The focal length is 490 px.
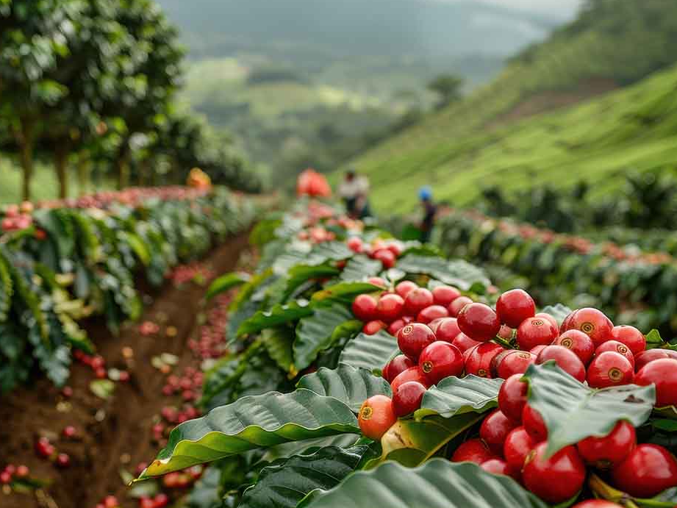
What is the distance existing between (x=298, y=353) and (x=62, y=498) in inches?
94.8

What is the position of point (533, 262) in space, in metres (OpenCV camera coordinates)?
(2.87, 0.12, 7.37)

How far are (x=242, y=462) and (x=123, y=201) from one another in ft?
18.3

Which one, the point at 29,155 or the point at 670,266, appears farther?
the point at 29,155

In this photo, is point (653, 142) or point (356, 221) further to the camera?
point (653, 142)

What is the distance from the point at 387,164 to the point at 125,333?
5917cm

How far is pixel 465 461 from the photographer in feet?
2.22

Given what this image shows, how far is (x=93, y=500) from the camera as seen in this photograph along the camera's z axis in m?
3.01

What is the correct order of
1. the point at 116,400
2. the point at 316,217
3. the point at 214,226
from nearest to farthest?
the point at 116,400 → the point at 316,217 → the point at 214,226

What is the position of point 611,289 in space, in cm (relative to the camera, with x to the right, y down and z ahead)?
(319, 41, 587)

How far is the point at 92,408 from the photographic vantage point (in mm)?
3650

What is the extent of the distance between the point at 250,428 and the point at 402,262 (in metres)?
1.44

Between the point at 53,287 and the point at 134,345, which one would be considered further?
the point at 134,345

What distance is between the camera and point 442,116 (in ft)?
261

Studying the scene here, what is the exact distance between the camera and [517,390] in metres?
0.72

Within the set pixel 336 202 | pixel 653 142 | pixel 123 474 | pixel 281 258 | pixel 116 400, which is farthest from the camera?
pixel 653 142

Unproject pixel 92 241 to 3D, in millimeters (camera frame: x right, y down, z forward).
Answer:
(-1988, -101, 3842)

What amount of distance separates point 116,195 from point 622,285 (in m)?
6.47

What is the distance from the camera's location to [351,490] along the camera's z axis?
59 centimetres

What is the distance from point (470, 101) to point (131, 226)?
3190 inches

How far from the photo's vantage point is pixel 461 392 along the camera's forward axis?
0.80 m

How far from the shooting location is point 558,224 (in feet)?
39.9

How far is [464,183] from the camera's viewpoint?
37.6 m
